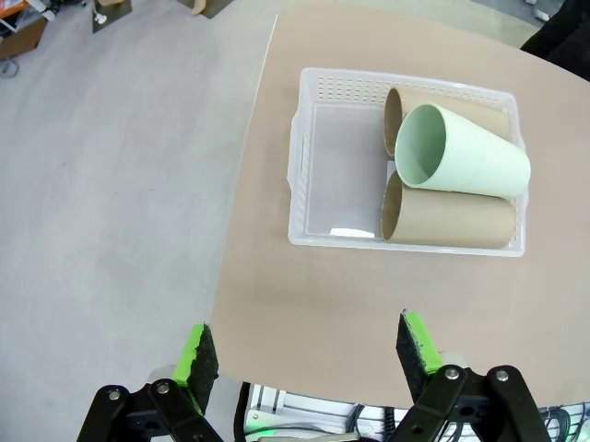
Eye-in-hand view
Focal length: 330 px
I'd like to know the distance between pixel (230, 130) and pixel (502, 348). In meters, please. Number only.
1.211
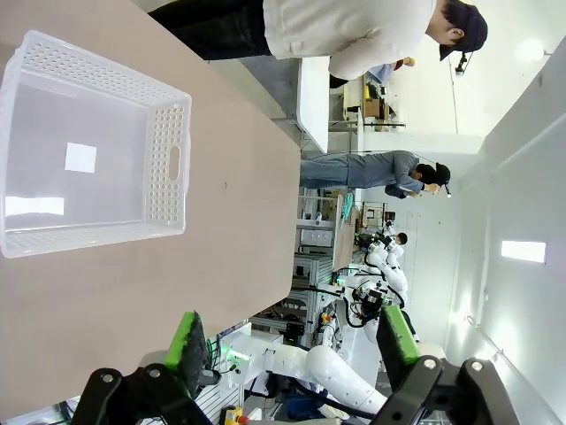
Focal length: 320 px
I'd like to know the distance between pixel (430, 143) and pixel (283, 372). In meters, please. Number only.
3.907
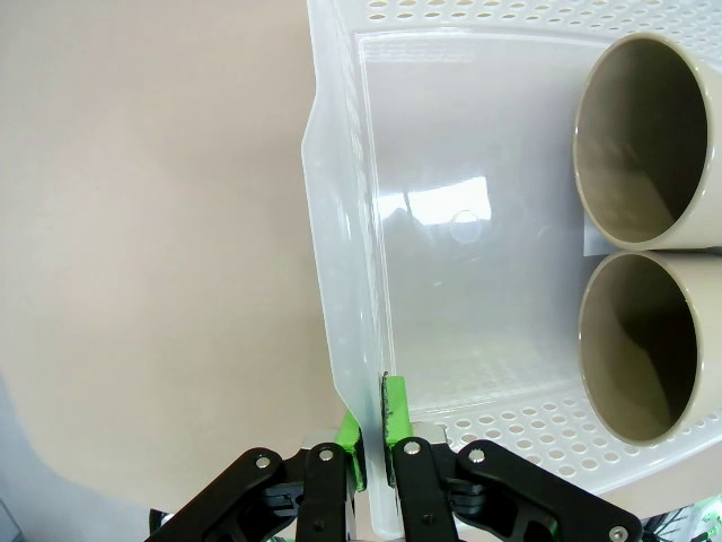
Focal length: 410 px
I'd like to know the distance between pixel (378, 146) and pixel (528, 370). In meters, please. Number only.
0.150
